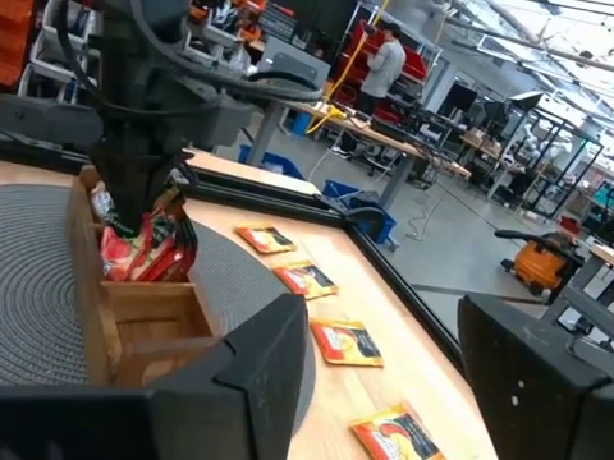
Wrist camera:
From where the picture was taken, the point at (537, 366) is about 0.07 m away.
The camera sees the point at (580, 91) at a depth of 4.07 m.
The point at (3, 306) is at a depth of 0.31 m.
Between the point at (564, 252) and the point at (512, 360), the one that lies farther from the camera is the point at (564, 252).
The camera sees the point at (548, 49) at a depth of 4.09 m.
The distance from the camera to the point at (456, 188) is 4.94 m.
